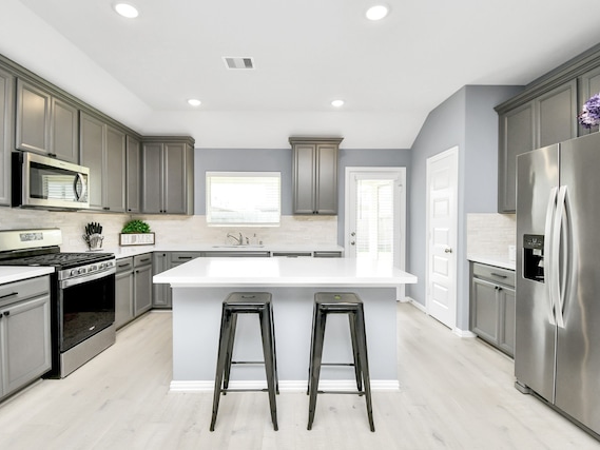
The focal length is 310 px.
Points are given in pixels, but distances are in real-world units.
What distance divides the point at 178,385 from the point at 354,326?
1406 millimetres

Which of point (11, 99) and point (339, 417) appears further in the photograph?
point (11, 99)

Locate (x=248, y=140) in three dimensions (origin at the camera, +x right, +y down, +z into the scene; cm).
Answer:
(-81, -131, 487)

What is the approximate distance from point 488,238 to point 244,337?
2.85 m

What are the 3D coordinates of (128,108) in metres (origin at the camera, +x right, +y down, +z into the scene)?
(-2.13, -1.45, 3.85)

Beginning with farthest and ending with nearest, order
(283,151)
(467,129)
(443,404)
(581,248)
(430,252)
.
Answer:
(283,151) > (430,252) > (467,129) > (443,404) > (581,248)

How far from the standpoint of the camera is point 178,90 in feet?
11.7

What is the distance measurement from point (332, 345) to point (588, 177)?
1.94m

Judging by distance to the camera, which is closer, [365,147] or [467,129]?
[467,129]

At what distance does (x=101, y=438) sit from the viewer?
183cm

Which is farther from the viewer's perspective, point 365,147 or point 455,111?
point 365,147

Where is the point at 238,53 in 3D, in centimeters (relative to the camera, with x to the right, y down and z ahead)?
(-54, -151, 275)

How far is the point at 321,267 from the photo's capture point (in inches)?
99.1

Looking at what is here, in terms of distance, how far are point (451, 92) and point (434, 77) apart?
55 cm

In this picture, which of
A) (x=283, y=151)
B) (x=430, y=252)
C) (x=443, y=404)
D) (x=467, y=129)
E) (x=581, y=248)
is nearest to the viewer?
(x=581, y=248)

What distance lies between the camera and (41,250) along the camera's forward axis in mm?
3049

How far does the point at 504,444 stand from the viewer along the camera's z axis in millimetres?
1820

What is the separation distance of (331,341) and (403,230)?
10.1ft

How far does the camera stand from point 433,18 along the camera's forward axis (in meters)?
2.26

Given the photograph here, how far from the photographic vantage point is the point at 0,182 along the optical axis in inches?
92.4

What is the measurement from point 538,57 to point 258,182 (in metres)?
3.66

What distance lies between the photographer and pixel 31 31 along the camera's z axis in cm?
232

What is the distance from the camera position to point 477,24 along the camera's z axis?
2.35 metres
